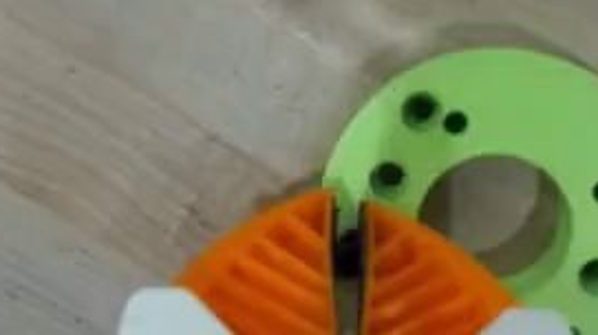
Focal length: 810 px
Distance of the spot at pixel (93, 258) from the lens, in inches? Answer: 9.4 in
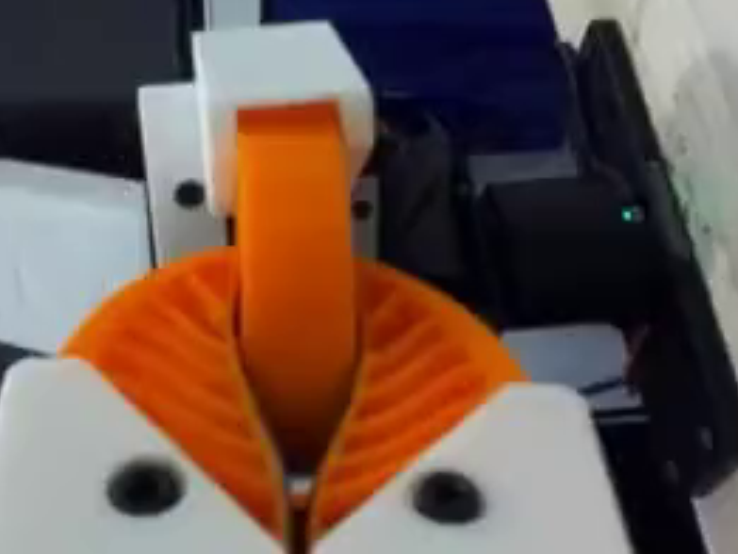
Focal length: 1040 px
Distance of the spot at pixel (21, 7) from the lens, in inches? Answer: 103.8 in
